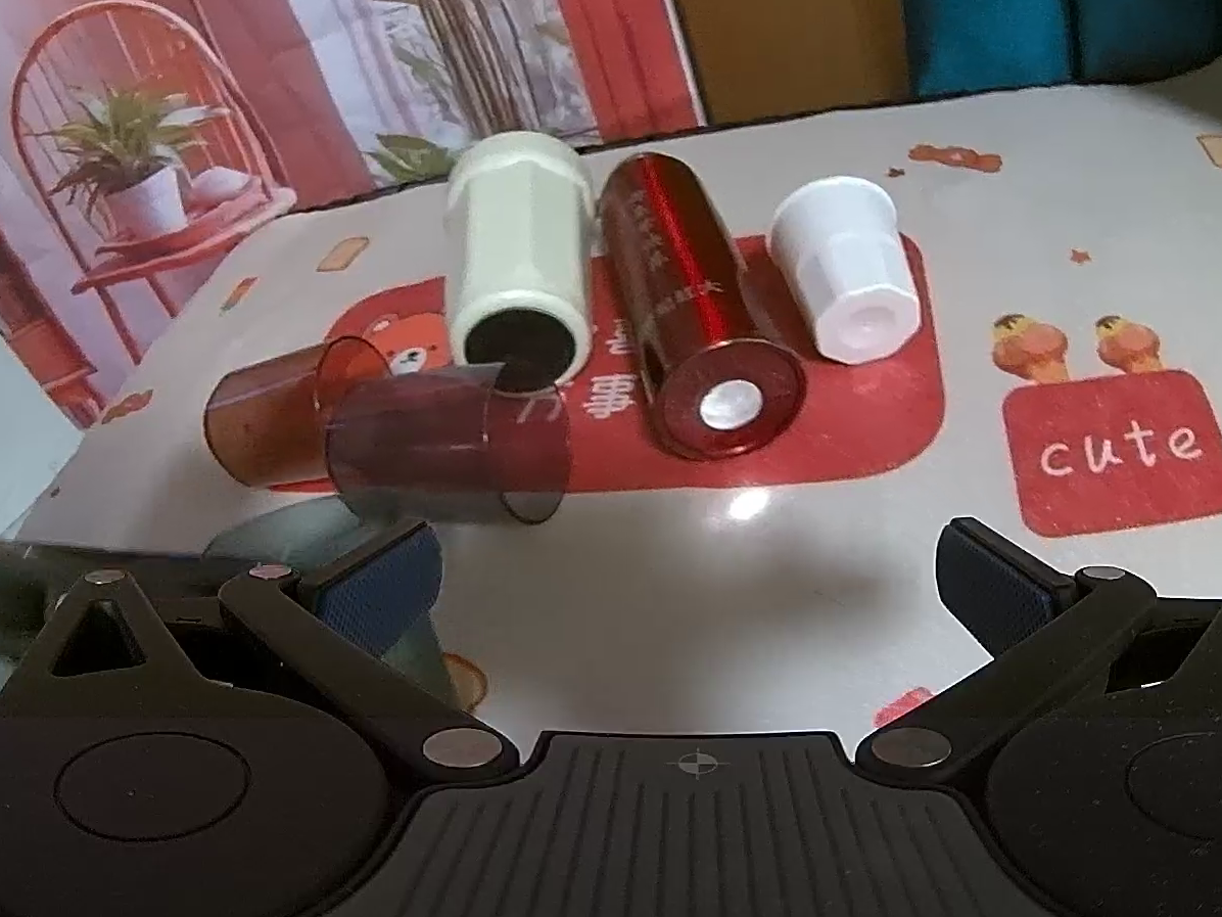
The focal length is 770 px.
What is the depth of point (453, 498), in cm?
30.0
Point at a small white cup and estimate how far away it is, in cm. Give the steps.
Pixel: (835, 236)
Edges: (819, 180), (867, 362)
Size in the image = sqrt((867 - 819)^2 + (362 - 180)^2) = 188 px
Actual size: about 8.6 cm
Depth = focal length * actual size / size in the image = 770 * 8.6 / 188 = 35.2 cm
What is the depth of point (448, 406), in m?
0.29
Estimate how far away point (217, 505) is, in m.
0.38
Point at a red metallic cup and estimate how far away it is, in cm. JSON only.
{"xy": [721, 384], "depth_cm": 29.8}
